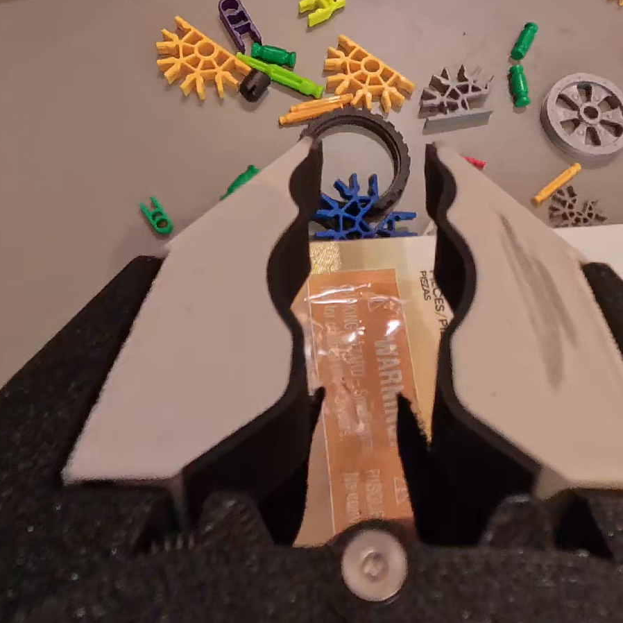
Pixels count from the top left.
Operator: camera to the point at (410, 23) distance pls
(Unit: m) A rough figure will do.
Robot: approx. 0.22m
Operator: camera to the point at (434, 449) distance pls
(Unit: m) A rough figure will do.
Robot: approx. 0.09m
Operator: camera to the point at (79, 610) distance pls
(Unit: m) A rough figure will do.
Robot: approx. 0.06m
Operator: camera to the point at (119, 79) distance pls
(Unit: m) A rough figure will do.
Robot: approx. 0.22m
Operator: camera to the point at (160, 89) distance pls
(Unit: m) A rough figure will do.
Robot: approx. 0.22m
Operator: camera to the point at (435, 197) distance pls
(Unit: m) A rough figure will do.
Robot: approx. 0.12m
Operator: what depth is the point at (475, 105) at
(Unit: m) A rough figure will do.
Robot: approx. 0.22m
